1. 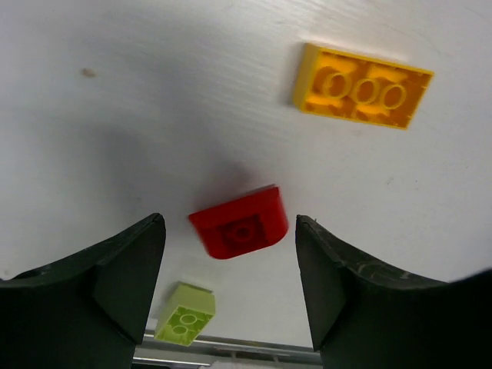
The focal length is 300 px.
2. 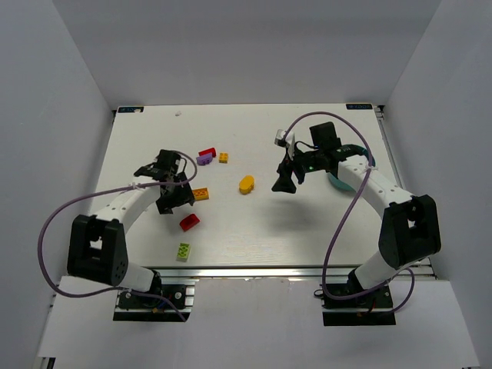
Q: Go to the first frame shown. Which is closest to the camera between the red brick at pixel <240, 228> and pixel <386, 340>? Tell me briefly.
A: Pixel <386, 340>, it seems.
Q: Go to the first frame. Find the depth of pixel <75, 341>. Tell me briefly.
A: Estimated at 71mm.
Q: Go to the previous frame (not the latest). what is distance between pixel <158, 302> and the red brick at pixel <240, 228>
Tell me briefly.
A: Just about 116mm.
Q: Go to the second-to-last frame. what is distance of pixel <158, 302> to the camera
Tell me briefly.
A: About 254mm.
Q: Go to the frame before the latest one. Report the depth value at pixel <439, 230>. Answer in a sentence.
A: Pixel <439, 230> sits about 248mm away.
